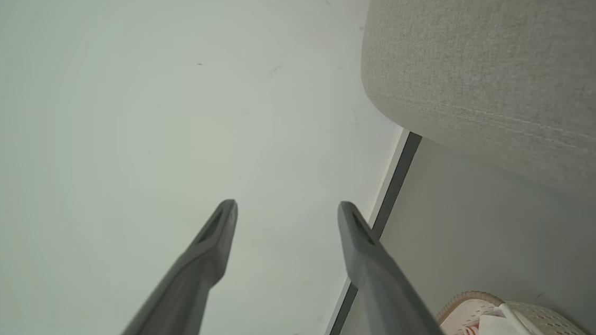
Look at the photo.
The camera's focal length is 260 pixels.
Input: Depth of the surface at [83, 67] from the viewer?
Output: 54.2cm.
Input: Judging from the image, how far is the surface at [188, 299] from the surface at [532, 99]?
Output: 20.6cm.
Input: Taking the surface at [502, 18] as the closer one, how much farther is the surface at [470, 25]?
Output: 2.5cm.
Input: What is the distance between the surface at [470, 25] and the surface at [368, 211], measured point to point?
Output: 66.0cm.
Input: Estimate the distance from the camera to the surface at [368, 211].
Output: 79.7cm.
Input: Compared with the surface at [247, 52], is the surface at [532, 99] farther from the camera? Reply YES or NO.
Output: NO.
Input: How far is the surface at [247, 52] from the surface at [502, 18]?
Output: 51.8cm.
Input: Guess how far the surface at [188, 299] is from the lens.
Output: 6.5cm.
